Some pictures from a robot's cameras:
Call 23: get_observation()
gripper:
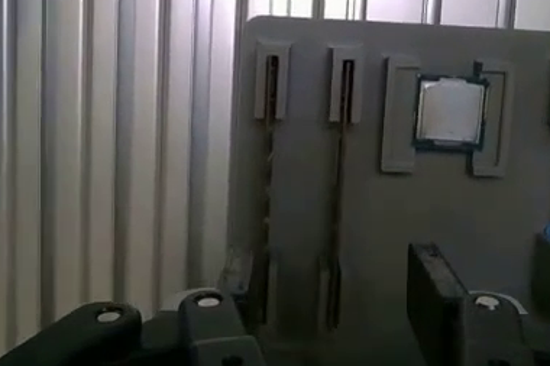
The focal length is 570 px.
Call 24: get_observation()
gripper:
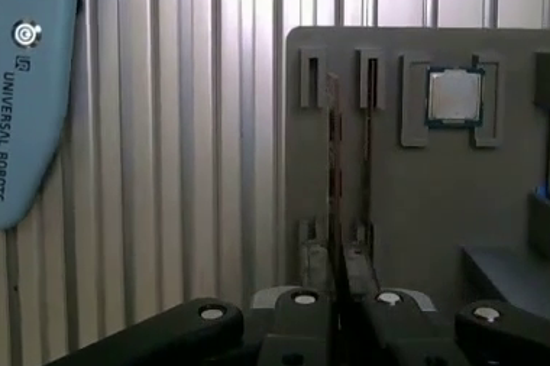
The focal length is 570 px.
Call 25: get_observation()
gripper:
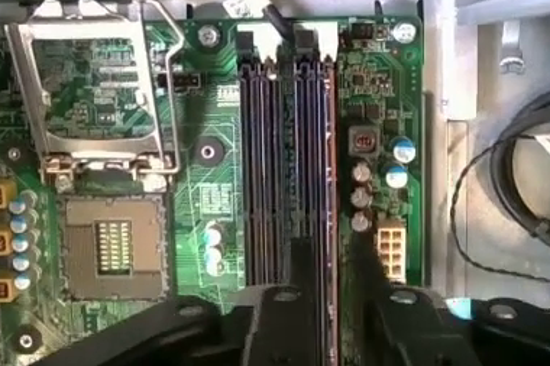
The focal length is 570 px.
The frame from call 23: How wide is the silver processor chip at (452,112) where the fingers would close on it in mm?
33

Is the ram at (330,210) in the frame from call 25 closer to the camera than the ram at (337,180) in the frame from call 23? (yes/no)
yes

